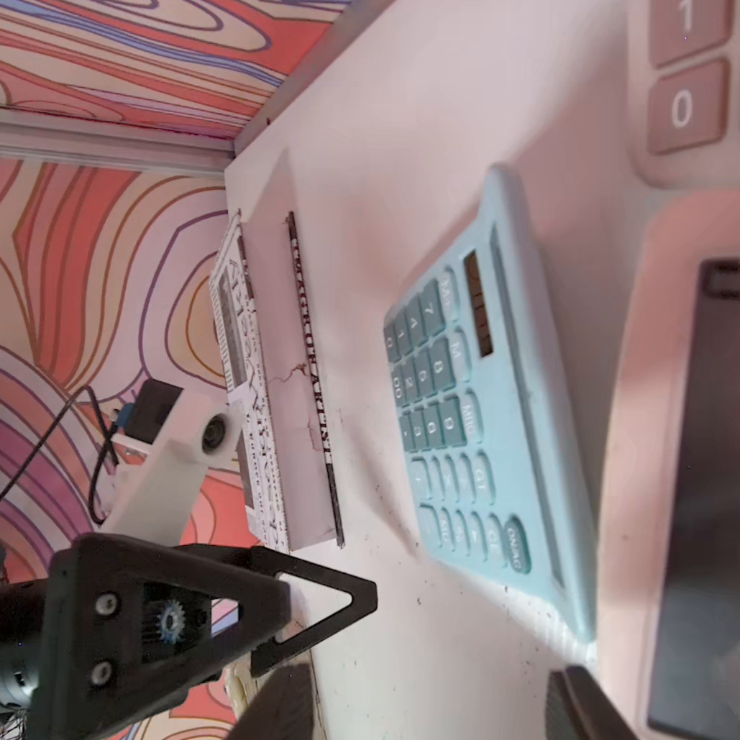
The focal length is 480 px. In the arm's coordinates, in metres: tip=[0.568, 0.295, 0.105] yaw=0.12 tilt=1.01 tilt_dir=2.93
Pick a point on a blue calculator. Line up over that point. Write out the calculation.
Blue calculator: pixel (478, 382)
Spot straight below the gripper: (595, 621)
Error right in the picture ≈ -0.061 m
Error up in the picture ≈ 0.049 m
Picture right, in the arm's axes = (cos(yaw), sin(yaw)) = (cos(0.12), sin(0.12)) = (0.993, 0.120)
Picture up, in the arm's axes = (-sin(yaw), cos(yaw)) = (-0.120, 0.993)
Move = error right × picture right + error up × picture up = -0.061 × (0.993, 0.120) + 0.049 × (-0.120, 0.993) = (-0.066, 0.041) m
New position = tip + move = (0.568, 0.295) + (-0.066, 0.041) = (0.502, 0.336) m
Distance to move = √((-0.066)² + 0.041²) = 0.078 m
Lined up before the move (within 0.02 m)? 0.078 ≥ 0.02, so no
